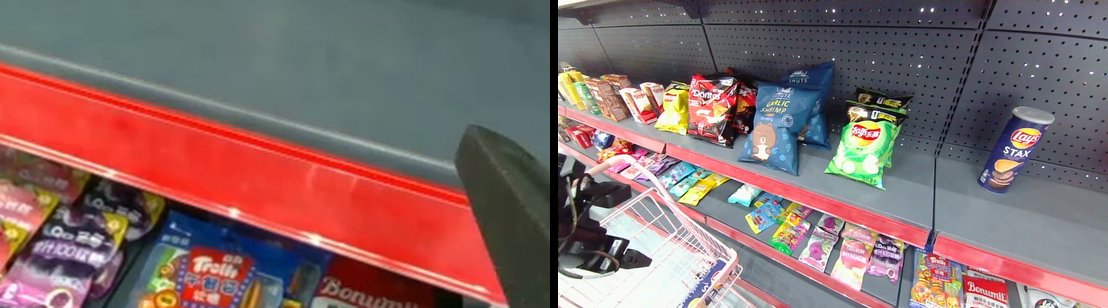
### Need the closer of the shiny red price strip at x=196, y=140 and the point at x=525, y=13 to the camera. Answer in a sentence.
For the shiny red price strip at x=196, y=140 versus the point at x=525, y=13, closer to the camera is the shiny red price strip at x=196, y=140.

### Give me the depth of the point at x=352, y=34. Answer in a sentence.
The camera depth at the point at x=352, y=34 is 0.333 metres.

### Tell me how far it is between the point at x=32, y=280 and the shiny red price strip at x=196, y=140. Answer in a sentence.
distance from the point at x=32, y=280 to the shiny red price strip at x=196, y=140 is roughly 0.480 metres

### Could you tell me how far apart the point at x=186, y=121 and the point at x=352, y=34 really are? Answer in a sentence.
The actual distance between the point at x=186, y=121 and the point at x=352, y=34 is close to 0.114 metres.

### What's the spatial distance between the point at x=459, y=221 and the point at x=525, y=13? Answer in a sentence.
Going straight from the point at x=459, y=221 to the point at x=525, y=13 covers 0.174 metres.

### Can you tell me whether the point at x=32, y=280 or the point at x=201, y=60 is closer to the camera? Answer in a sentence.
For the point at x=32, y=280 versus the point at x=201, y=60, closer to the camera is the point at x=201, y=60.

